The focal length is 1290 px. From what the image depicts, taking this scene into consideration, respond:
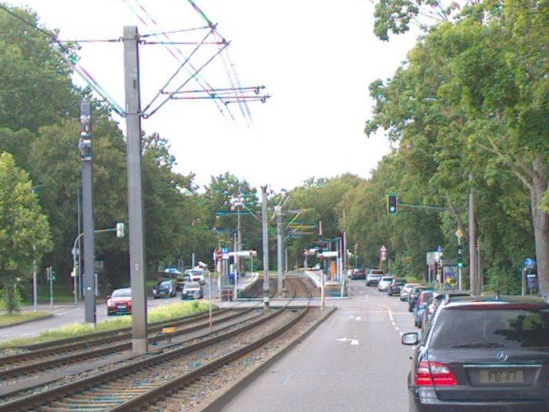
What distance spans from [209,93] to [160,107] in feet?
5.22

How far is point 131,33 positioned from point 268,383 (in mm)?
12676

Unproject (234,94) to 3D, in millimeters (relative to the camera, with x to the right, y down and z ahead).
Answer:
(-906, -2493, 30659)

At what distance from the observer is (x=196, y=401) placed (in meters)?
16.9

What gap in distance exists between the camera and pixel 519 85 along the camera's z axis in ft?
88.6

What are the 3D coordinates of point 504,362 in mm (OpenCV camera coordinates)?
(2077, 1341, 11445)

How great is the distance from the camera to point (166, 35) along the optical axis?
102 feet

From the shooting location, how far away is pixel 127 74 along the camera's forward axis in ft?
103

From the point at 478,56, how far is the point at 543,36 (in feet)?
8.40

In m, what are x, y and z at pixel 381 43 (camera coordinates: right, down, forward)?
(3.89, -5.62, 46.89)

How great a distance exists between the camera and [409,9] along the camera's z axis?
45.3m

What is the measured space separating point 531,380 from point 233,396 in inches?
293

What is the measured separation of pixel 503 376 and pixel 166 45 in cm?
2162

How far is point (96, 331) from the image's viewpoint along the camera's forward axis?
4342cm

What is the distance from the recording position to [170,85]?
31.0 meters

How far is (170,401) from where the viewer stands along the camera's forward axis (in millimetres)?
17460

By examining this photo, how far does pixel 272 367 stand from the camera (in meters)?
25.2
